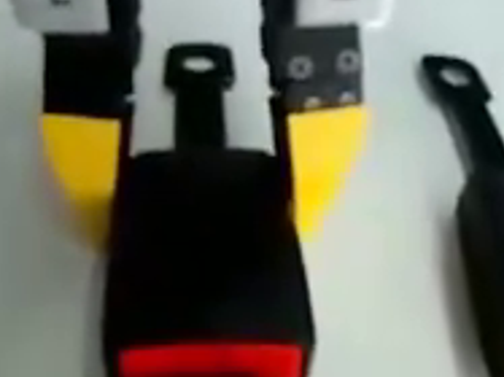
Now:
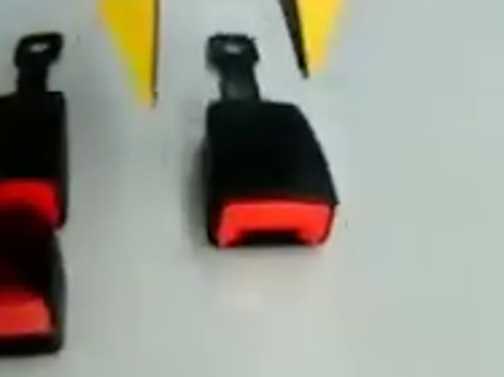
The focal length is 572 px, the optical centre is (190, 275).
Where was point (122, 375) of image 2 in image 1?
out of view
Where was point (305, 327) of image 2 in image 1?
out of view
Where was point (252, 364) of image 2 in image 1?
out of view
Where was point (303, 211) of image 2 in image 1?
out of view
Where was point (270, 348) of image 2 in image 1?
out of view
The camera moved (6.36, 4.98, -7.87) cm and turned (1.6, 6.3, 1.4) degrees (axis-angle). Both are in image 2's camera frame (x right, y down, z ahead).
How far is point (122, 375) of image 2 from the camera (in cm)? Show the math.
In image 1: out of view, so can't triangulate
Estimated depth ≈ 20.2 cm
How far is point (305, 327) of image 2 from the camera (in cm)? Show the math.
In image 1: out of view, so can't triangulate
Estimated depth ≈ 21.9 cm
